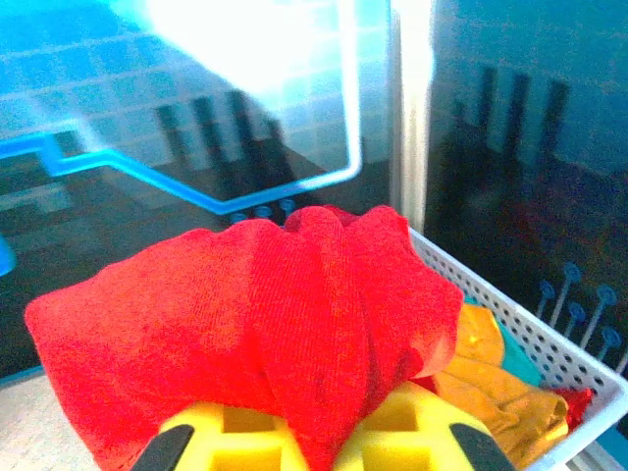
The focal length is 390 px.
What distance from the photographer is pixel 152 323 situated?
2.85 inches

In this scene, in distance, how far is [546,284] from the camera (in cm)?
41.5

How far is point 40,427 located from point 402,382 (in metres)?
0.548

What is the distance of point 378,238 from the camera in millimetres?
90

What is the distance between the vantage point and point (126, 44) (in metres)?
0.398

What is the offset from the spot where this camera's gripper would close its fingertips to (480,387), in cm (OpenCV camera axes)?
(16.6, 11.5, 29.3)

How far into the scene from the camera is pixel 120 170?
0.459 metres

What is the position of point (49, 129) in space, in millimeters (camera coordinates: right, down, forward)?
(-289, -120, 412)

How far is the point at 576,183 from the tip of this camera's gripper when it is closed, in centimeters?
35.5

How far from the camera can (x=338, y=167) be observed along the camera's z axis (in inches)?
22.03

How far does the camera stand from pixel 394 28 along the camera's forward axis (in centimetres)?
47.9

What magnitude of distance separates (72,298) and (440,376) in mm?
366

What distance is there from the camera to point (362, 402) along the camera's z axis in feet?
0.201

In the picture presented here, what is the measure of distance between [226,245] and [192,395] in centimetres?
2.9

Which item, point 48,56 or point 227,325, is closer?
point 227,325

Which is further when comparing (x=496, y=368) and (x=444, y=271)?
(x=444, y=271)

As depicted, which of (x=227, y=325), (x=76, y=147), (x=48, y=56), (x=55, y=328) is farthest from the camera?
(x=76, y=147)

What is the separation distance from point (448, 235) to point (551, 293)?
0.583ft

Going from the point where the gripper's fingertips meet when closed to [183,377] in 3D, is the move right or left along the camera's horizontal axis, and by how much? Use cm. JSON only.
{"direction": "left", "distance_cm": 2.5}

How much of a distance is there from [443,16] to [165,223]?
1.393ft

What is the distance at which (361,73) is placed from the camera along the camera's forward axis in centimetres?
49.9

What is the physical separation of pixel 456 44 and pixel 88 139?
42.9 cm

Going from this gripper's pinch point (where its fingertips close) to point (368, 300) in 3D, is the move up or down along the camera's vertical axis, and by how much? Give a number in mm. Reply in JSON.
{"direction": "up", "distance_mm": 23}

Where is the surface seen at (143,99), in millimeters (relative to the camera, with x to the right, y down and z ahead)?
(-194, -158, 430)

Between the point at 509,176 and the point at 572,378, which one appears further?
the point at 509,176

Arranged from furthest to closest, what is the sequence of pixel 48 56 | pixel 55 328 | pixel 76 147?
pixel 76 147 > pixel 48 56 > pixel 55 328

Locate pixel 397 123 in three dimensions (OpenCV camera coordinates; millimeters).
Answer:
(116, -164, 541)
